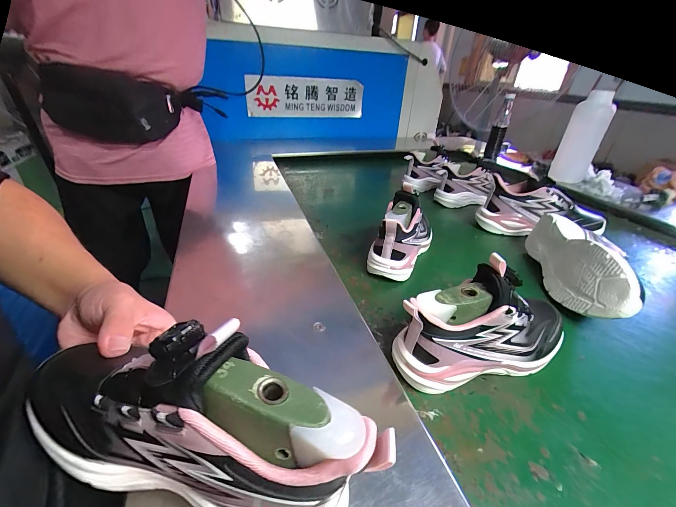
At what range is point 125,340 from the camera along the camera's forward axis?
9.07 inches

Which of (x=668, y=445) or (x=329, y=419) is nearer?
(x=329, y=419)

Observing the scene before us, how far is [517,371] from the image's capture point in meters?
0.339

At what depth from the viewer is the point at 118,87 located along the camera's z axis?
61.8 centimetres

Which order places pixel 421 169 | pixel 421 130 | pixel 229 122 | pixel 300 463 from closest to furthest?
1. pixel 300 463
2. pixel 421 169
3. pixel 229 122
4. pixel 421 130

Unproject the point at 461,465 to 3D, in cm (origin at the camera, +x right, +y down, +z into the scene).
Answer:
(11.2, 19.2, 26.8)

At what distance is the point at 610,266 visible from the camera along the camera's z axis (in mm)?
383

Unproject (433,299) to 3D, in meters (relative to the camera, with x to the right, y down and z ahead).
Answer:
(0.095, 0.046, 0.295)

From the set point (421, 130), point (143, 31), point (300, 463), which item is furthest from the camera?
point (421, 130)

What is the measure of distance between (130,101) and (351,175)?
2.359 ft

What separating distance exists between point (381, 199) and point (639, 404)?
38.13 inches

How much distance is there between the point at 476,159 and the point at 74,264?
790mm

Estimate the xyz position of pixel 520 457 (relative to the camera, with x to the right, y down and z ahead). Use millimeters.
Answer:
(169, 189, 274)

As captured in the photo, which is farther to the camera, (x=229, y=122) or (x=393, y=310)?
(x=229, y=122)

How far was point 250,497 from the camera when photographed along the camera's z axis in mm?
154

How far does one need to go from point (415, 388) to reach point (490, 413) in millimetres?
79

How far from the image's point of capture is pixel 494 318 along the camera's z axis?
0.978ft

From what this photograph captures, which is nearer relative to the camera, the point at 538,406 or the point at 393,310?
the point at 538,406

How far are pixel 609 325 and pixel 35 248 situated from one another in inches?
27.53

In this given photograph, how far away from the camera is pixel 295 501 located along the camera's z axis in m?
0.152

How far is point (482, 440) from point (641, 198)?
0.815 meters

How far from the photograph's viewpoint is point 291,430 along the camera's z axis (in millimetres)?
149

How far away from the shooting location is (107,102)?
0.604 m
